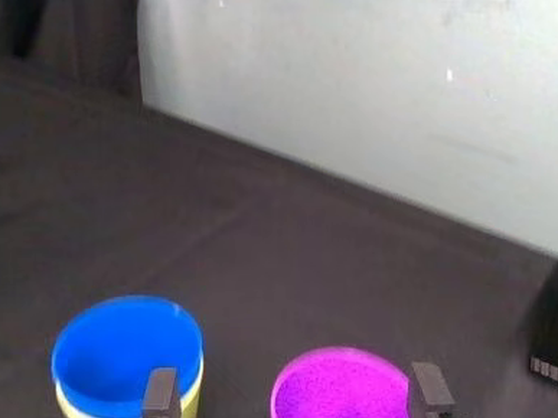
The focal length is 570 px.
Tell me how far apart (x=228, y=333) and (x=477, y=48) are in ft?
1.68

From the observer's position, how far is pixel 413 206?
0.54m

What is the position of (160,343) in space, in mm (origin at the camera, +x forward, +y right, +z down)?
(271, -57, 65)

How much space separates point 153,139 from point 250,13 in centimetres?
36.2

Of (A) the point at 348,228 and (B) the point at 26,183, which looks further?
(B) the point at 26,183

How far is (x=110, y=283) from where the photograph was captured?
0.42 metres

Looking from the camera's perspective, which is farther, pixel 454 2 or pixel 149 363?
pixel 454 2

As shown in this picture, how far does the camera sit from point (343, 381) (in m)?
0.27

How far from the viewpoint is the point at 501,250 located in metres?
0.48

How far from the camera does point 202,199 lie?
0.53 m

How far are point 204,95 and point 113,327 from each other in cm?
80.7

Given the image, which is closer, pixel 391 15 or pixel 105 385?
pixel 105 385

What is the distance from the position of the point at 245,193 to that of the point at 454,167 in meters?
0.37

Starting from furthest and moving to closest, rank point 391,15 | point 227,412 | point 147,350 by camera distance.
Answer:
point 391,15, point 227,412, point 147,350

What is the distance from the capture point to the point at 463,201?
803 mm

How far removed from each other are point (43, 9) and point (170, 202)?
0.56 metres

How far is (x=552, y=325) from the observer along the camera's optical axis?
342mm

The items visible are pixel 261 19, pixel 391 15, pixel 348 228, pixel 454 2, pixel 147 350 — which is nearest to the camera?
pixel 147 350

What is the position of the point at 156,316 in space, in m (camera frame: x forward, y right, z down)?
(0.266, -0.058, 0.051)

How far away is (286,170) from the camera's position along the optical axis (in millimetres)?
584

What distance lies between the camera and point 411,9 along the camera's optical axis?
0.74 metres

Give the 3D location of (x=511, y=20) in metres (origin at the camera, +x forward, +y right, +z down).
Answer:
(0.672, 0.272, -0.221)

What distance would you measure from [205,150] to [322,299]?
259 millimetres
